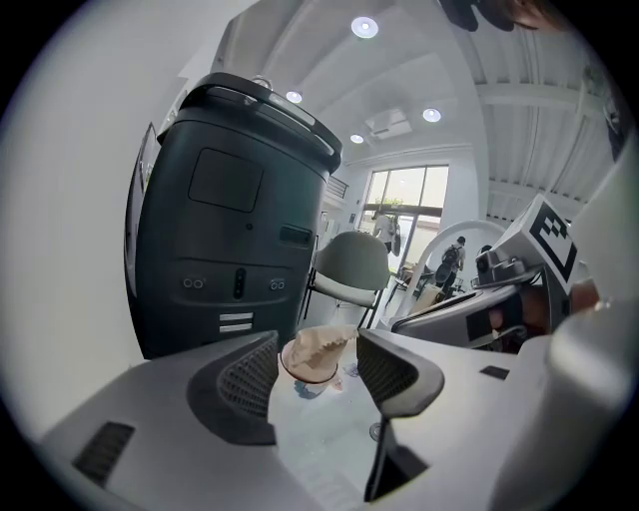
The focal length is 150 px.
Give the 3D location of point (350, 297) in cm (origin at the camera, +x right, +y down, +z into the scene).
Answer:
(18.7, 23.8, 85.1)

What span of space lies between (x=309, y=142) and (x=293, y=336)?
0.699 m

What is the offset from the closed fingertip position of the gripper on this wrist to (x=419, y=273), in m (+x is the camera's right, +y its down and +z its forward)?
(0.200, -0.019, 0.166)

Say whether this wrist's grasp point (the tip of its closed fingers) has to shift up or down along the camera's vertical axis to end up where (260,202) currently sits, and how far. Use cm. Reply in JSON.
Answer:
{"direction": "up", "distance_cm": 19.0}

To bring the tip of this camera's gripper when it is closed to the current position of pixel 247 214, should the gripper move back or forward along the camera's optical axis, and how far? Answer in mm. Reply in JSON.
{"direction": "forward", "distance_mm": 226}

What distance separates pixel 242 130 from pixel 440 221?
5068mm

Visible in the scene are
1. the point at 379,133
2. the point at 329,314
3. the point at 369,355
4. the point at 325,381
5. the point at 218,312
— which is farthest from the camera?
the point at 379,133

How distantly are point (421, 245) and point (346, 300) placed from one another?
15.540ft

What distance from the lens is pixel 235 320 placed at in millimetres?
380

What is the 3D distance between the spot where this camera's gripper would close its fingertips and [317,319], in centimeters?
129.2

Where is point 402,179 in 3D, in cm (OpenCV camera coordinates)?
(314.5, -293.2, 485.6)

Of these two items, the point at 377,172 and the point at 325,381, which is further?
the point at 377,172

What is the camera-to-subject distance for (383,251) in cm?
68.8

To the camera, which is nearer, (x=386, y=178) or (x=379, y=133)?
(x=379, y=133)

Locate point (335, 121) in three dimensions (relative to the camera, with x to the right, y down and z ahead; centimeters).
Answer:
(61.4, -489.4, 431.1)

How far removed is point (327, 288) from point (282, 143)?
0.758 metres

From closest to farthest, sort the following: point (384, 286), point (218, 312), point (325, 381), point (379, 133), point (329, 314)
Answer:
point (325, 381)
point (218, 312)
point (384, 286)
point (329, 314)
point (379, 133)

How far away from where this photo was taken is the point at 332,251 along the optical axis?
75.3 centimetres

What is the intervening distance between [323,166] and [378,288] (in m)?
0.657

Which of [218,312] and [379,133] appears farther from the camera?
[379,133]

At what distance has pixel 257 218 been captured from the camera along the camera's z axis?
1.161ft

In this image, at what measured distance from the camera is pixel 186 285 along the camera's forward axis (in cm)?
28.5

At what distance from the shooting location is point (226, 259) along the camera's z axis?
333mm

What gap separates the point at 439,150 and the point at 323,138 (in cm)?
568.8

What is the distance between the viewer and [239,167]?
0.293m

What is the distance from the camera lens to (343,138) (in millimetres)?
5215

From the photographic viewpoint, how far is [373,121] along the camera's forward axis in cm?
381.8
